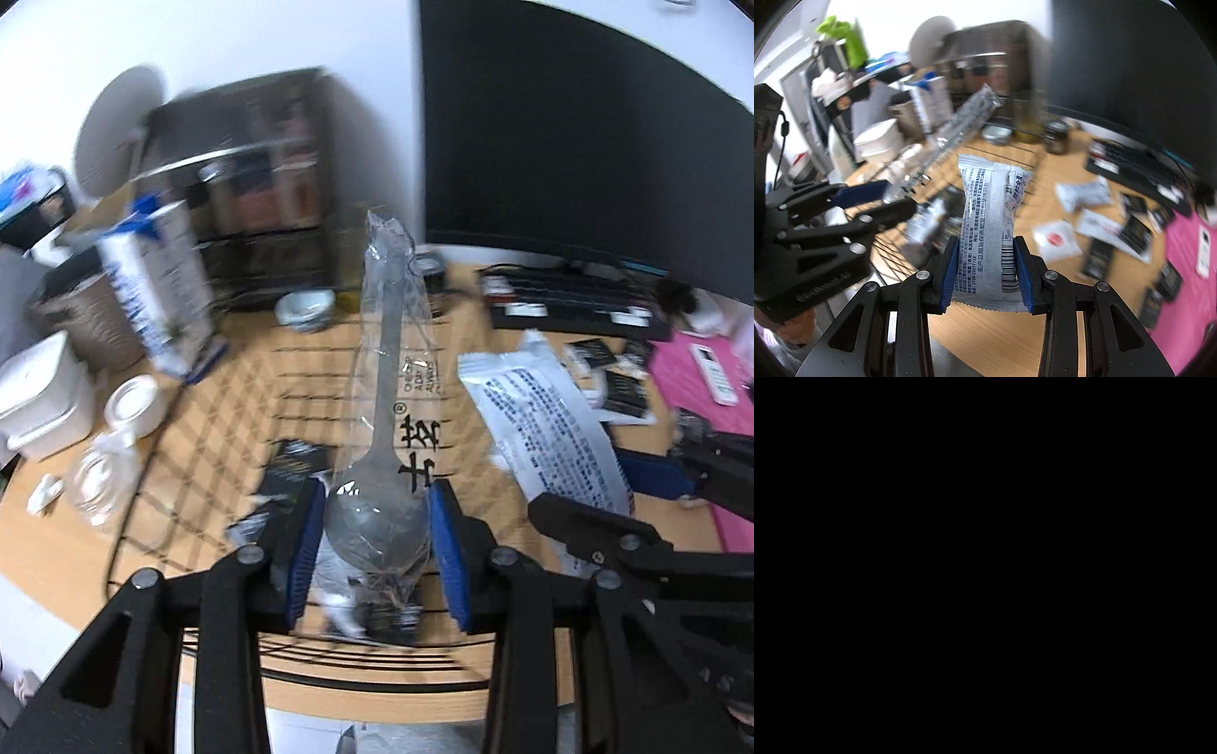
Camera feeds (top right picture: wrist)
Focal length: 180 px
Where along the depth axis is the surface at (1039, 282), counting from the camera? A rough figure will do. approx. 7 cm
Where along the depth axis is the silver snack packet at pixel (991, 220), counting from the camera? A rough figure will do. approx. 11 cm
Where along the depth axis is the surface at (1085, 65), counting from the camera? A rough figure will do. approx. 20 cm
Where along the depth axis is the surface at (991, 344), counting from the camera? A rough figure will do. approx. 17 cm
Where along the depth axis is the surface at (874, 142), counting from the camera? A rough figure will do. approx. 44 cm
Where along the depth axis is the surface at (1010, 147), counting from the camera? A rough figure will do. approx. 44 cm
